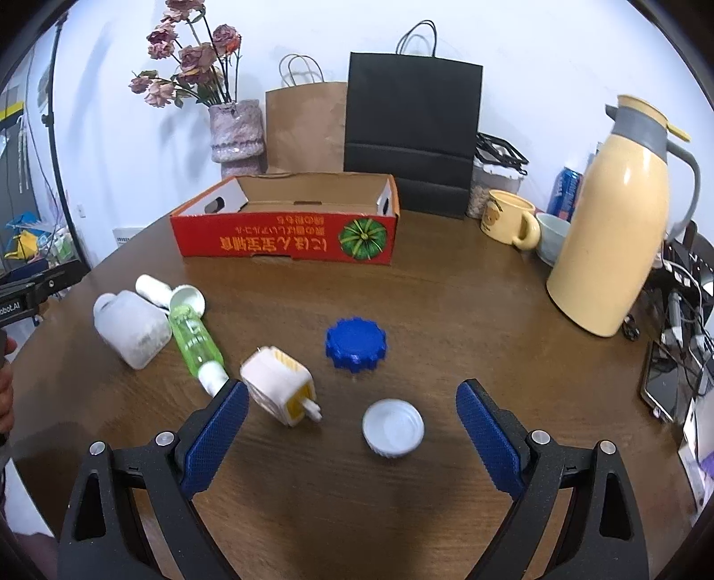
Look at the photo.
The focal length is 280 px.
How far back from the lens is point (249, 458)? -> The depth is 6.2 inches.
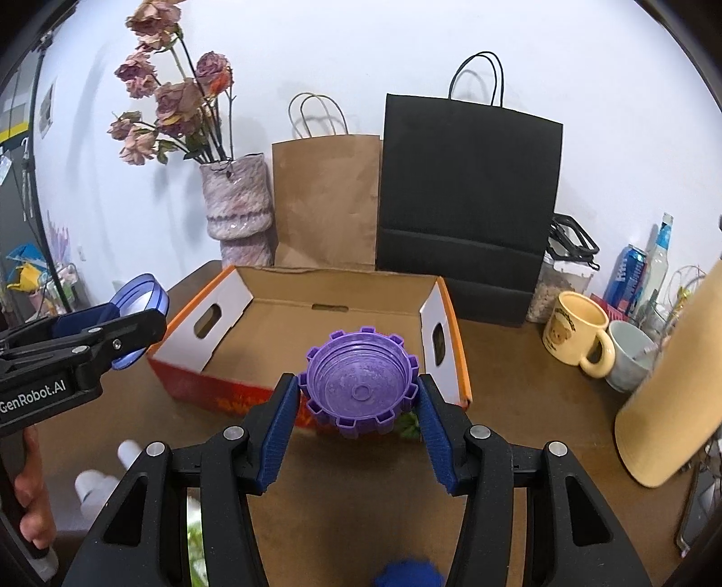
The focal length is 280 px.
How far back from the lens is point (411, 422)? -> The depth is 8.5 inches.
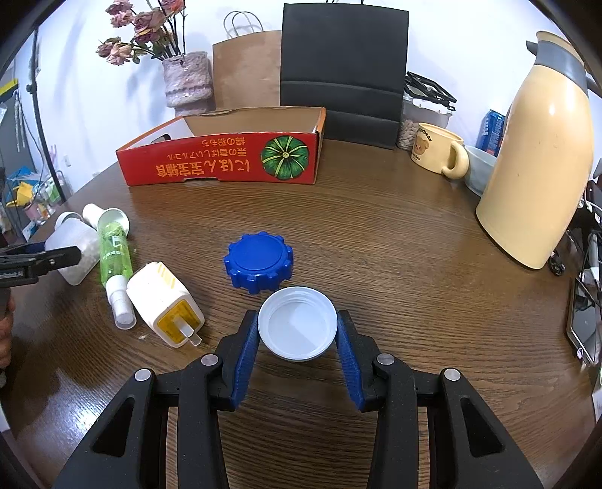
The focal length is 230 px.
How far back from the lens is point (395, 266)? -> The depth is 7.3 inches.
